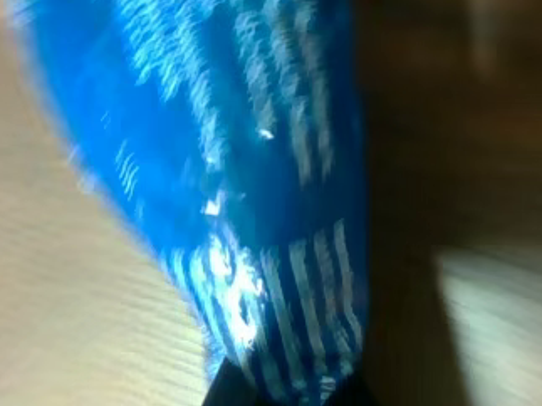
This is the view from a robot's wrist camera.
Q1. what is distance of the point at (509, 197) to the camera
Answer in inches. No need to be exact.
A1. 3

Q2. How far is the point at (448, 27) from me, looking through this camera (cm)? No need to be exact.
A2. 8

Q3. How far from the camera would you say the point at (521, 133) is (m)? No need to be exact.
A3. 0.08

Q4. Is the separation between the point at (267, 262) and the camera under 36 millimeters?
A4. No

